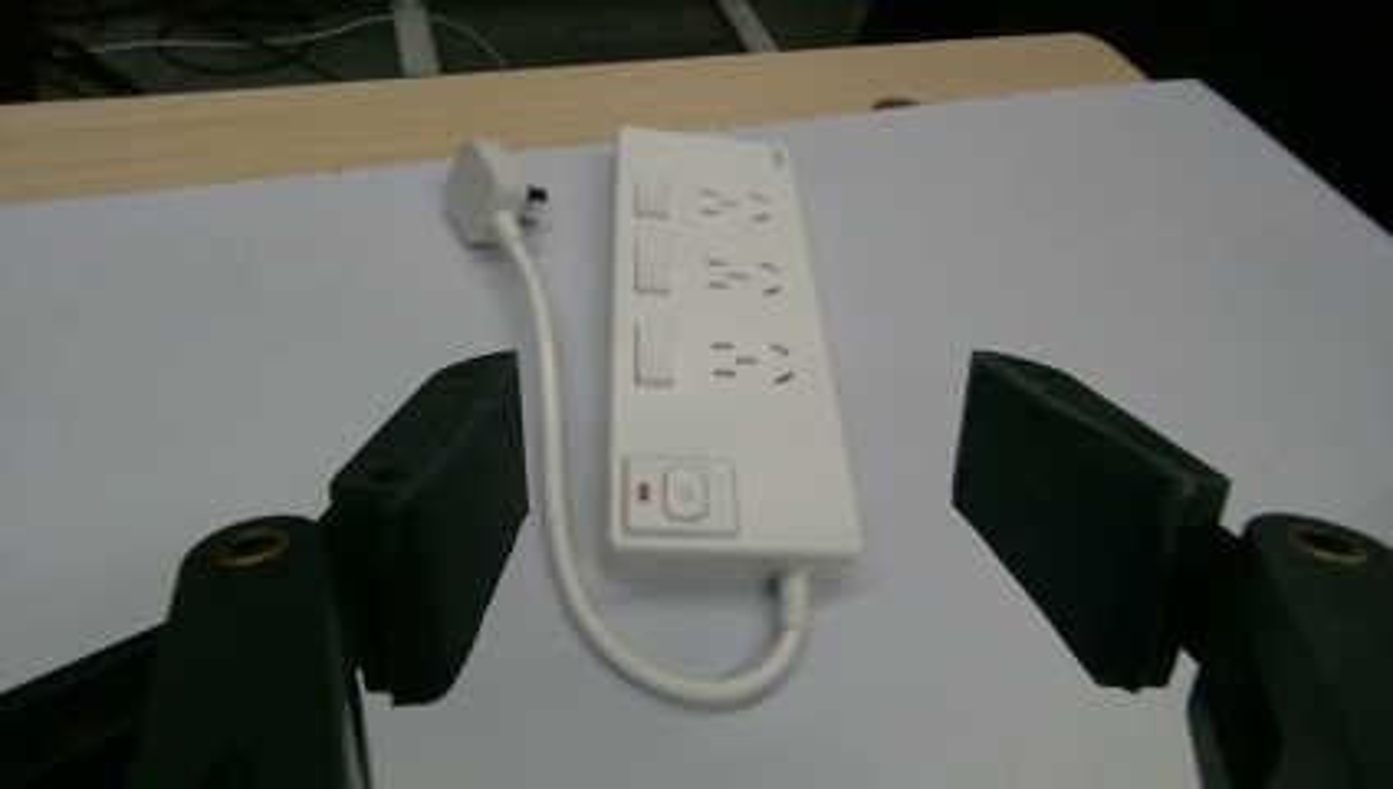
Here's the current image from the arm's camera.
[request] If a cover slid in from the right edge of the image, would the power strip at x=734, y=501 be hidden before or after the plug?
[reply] before
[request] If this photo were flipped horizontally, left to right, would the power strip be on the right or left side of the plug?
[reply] left
